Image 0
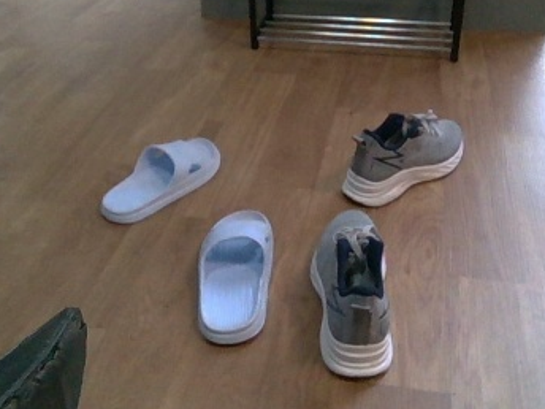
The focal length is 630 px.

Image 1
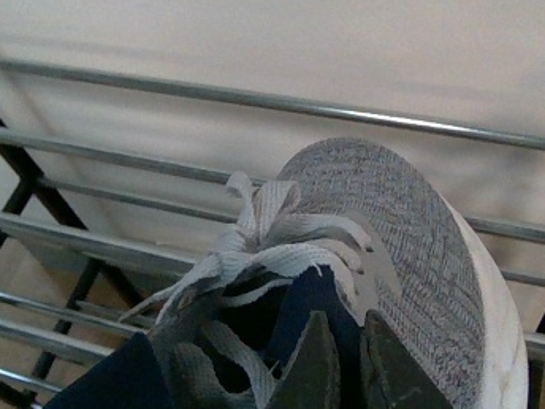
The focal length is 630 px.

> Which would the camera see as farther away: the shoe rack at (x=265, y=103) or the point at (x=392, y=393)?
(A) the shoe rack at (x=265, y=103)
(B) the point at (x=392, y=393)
A
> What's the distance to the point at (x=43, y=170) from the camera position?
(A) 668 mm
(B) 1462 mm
A
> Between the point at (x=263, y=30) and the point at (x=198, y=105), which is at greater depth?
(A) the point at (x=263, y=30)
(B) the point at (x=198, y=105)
B
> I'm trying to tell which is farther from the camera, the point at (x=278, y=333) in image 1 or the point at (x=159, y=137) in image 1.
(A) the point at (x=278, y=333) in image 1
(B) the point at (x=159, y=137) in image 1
B
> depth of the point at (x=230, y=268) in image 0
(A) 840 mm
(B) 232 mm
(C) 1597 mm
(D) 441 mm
A
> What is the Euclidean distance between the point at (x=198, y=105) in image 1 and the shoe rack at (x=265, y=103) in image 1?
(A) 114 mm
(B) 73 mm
A
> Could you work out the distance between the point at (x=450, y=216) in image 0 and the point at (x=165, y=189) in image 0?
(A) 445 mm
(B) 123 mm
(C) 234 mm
A
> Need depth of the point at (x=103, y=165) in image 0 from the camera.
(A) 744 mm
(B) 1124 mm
B
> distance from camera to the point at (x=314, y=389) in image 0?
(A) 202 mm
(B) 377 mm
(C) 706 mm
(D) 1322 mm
C
